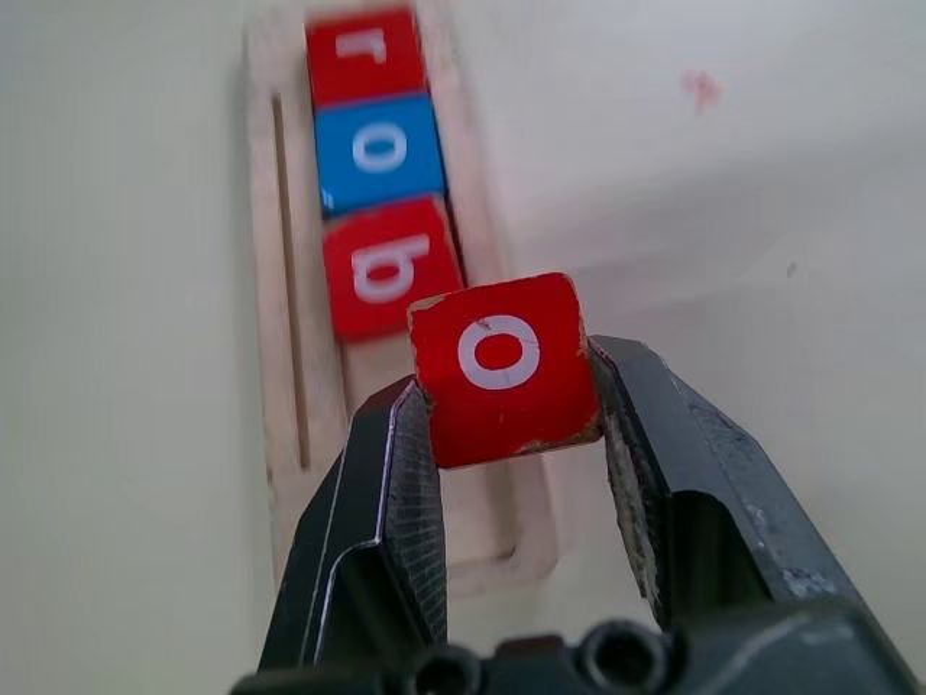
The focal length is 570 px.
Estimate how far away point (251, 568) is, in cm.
11.3
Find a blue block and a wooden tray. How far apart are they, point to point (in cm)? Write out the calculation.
Blue block: pixel (378, 148), depth ≈ 13.7 cm
Wooden tray: pixel (316, 377), depth ≈ 12.3 cm
Difference in the image plane ≈ 5.5 cm
Depth difference = 13.7 - 12.3 = 1.4 cm
Straight-line distance = √(difference in the image plane² + depth difference²) = √(5.5² + 1.4²) = 5.7 cm
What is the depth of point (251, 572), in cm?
11.3
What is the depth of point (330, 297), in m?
0.126
